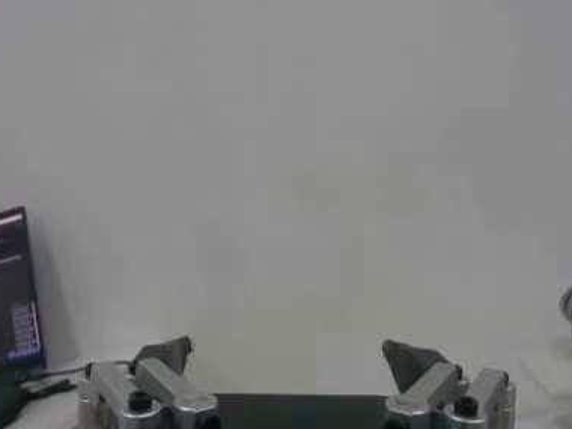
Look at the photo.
Prompt: So how far away from us is pixel [23, 381] in this picture, in cm?
Response: ~66.2 cm

Prompt: So how far away from us is pixel [259, 216] in this picture, in cm?
Response: ~73.2 cm

Prompt: So how far away from us is pixel [244, 309] in this picture, in cm?
Response: ~73.4 cm

